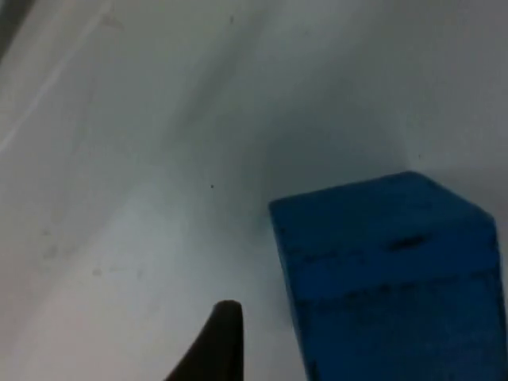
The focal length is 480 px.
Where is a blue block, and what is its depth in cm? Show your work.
Position in the image: (388, 278)
Edges: (288, 292), (500, 272)
Size in pixels = √((500 - 288)² + (292 - 272)²) = 213 px
Physical size ≈ 5.2 cm
Depth = focal length · physical size / size in pixels = 480 · 5.2 / 213 = 11.7 cm
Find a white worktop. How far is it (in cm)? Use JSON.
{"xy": [159, 159], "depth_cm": 16.3}
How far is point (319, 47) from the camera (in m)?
0.159
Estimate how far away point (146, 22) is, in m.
0.155
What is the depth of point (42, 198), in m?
0.164
